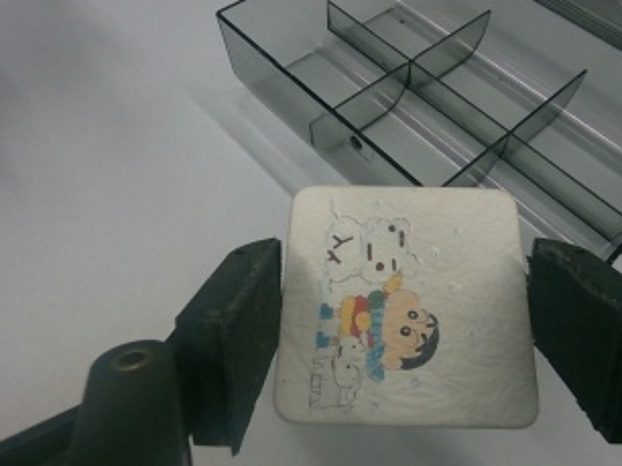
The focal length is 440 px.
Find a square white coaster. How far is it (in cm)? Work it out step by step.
Position in the image: (405, 348)
Edge pixels: (283, 303), (527, 309)
Size in pixels = √((527 - 283)² + (309 - 303)²) = 244 px
True size ≈ 4.9 cm
Distance from the camera = focal length · true size / size in pixels = 440 · 4.9 / 244 = 8.8 cm
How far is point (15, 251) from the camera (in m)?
0.180
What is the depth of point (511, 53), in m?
0.245
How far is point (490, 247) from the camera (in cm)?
9.4
